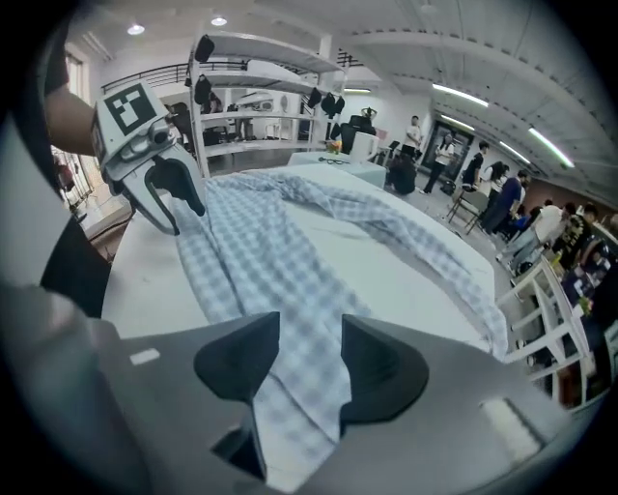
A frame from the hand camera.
> the depth at the spot at pixel x=298, y=276?
Close to 0.170 metres.
> the depth at the spot at pixel x=282, y=268?
Close to 0.175 metres.
> the depth at the spot at pixel x=278, y=250?
Close to 0.195 metres.
> the depth at the spot at pixel x=234, y=181?
Close to 0.336 metres.
> the depth at the spot at pixel x=306, y=225?
Close to 0.251 metres.
